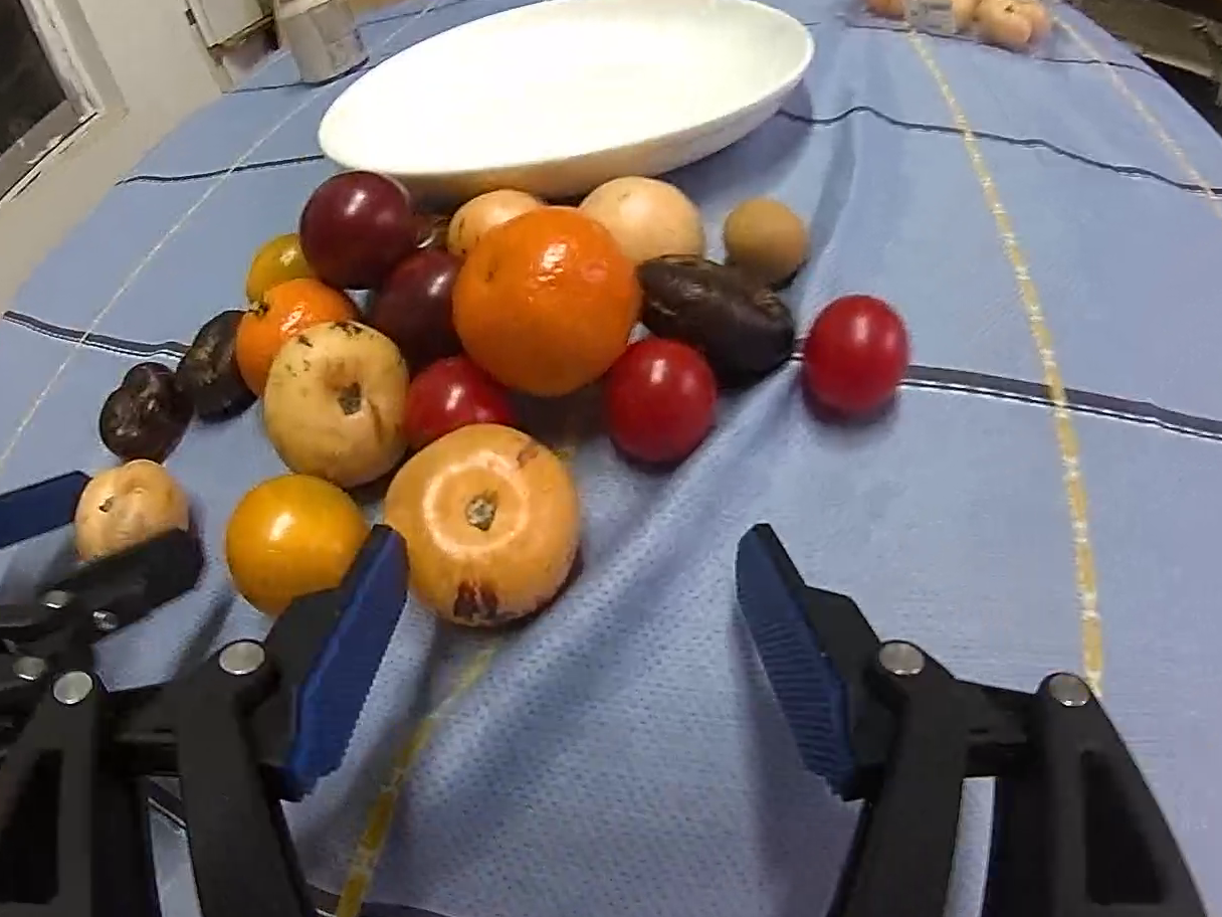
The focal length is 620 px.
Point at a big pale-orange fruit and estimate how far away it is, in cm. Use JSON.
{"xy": [482, 537], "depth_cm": 12.3}
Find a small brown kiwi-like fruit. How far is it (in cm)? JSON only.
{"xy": [767, 240], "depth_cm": 18.6}
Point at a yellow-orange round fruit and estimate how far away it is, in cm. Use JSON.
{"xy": [294, 542], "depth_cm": 13.1}
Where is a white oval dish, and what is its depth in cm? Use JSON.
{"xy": [571, 98], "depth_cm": 31.4}
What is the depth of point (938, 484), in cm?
13.9
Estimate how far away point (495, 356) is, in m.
0.148
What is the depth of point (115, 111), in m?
1.047
